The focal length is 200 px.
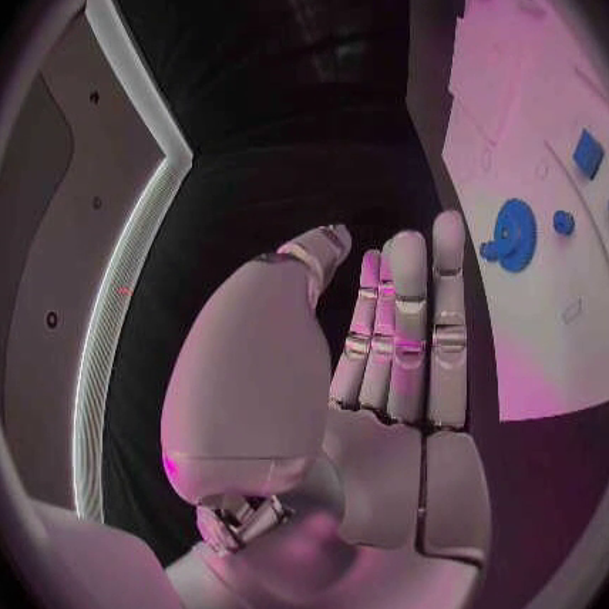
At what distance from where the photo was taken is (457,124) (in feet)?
0.663

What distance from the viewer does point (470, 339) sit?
0.766 feet

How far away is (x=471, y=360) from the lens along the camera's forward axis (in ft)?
0.735

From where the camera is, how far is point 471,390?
21.5cm

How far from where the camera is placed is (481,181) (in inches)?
6.62

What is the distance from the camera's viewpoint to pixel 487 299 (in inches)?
7.17
